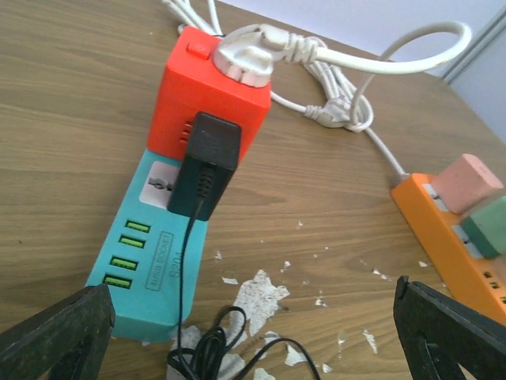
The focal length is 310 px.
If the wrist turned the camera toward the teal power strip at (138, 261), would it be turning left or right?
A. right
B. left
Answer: B.
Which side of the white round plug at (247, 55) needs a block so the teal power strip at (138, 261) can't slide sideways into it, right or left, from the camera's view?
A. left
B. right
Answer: A.
